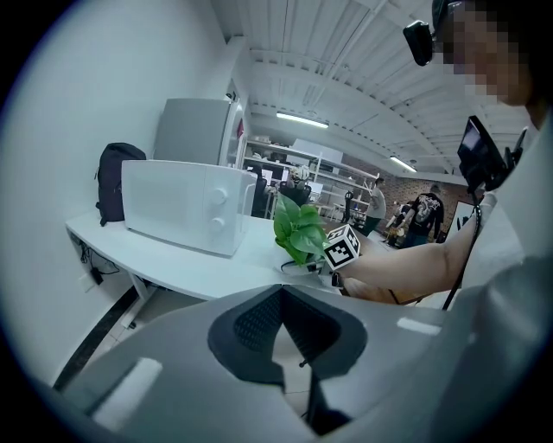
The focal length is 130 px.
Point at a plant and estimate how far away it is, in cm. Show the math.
Pixel: (298, 231)
Edge pixels: (300, 208), (300, 265)
Size in the image = 265 − 208 = 57 px
True size ≈ 12.8 cm
Depth = focal length × true size ÷ size in the image = 130 × 12.8 ÷ 57 = 29.2 cm
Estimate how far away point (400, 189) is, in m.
3.66
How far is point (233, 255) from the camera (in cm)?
38.8
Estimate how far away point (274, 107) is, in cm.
275.9
